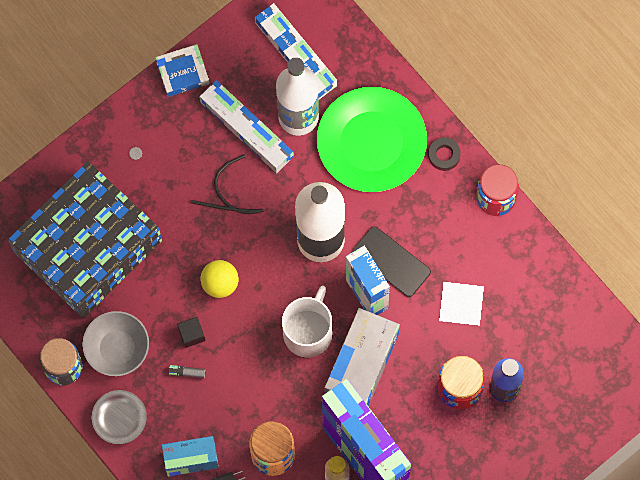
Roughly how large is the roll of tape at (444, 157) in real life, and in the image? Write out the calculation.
True size ≈ 6.1 cm
Edge pixels: (444, 138), (444, 170)
Size in the image = 170 − 138 = 32 px
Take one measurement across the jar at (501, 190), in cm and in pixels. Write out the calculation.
True size ≈ 6.9 cm
Edge pixels: (478, 185), (516, 194)
Size in the image = √((516 − 478)² + (194 − 185)²) = 39 px
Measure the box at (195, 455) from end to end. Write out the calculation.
True size ≈ 9.3 cm
Edge pixels: (164, 460), (215, 452)
Size in the image = √((215 − 164)² + (460 − 452)²) = 52 px
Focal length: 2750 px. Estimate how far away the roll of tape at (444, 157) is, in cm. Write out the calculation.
Depth = focal length × true size / size in the image = 2750 × 6.1 / 32 = 524.2 cm
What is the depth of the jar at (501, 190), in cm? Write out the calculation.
Depth = focal length × true size / size in the image = 2750 × 6.9 / 39 = 486.5 cm
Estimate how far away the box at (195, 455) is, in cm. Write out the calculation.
Depth = focal length × true size / size in the image = 2750 × 9.3 / 52 = 491.8 cm
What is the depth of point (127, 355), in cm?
506.0
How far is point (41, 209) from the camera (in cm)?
503.5
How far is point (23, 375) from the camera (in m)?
5.819
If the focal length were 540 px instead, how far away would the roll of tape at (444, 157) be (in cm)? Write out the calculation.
Depth = focal length × true size / size in the image = 540 × 6.1 / 32 = 102.9 cm
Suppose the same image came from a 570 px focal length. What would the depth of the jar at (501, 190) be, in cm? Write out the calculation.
Depth = focal length × true size / size in the image = 570 × 6.9 / 39 = 100.8 cm
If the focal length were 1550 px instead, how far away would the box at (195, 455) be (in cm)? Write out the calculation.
Depth = focal length × true size / size in the image = 1550 × 9.3 / 52 = 277.2 cm
